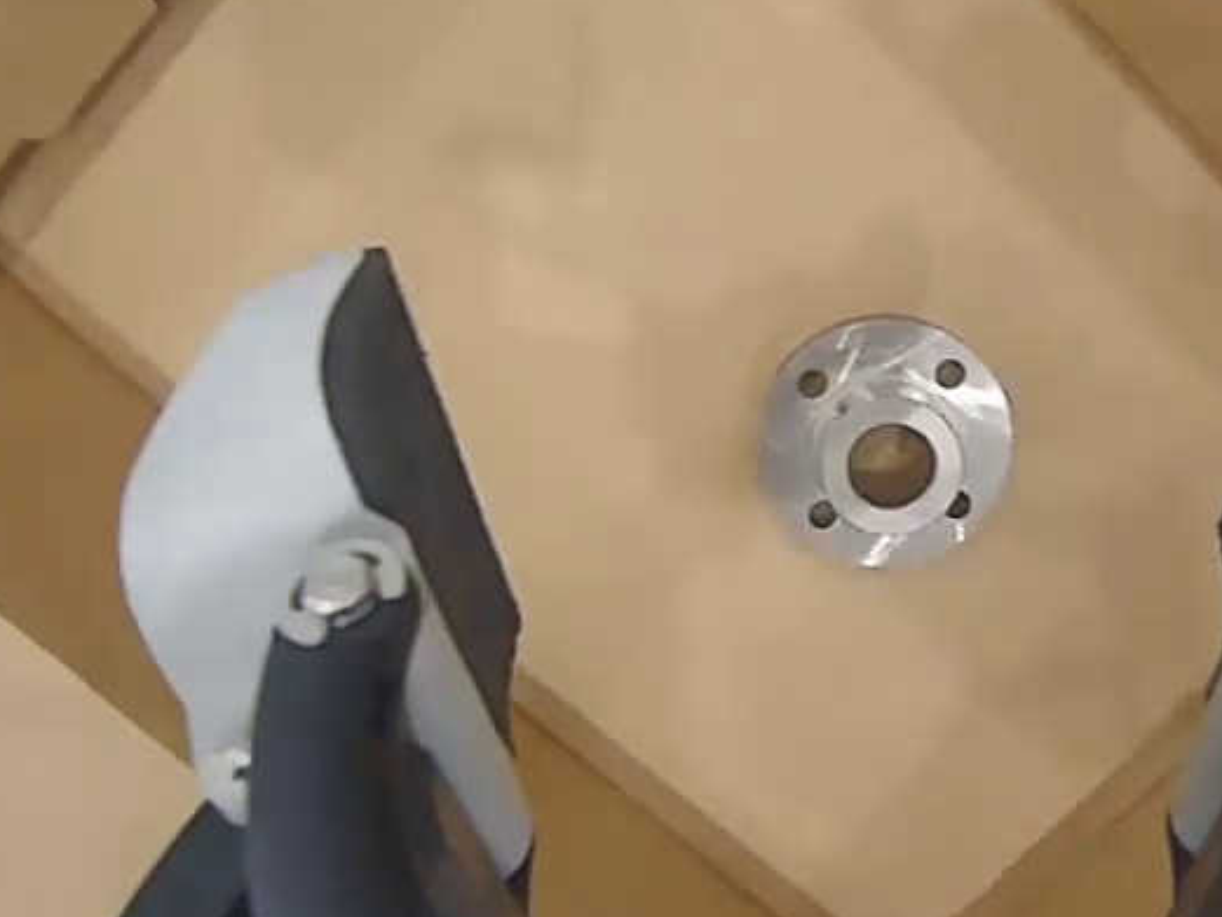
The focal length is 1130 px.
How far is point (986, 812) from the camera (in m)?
0.265
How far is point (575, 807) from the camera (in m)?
0.250
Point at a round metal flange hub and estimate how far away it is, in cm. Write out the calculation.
Pixel: (883, 416)
Edges: (763, 442), (1012, 442)
Size in pixels = 1012 - 763 = 249 px
Actual size ≈ 5.5 cm
Distance = focal length · actual size / size in pixels = 1130 · 5.5 / 249 = 25.0 cm
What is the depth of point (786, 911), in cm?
26.8
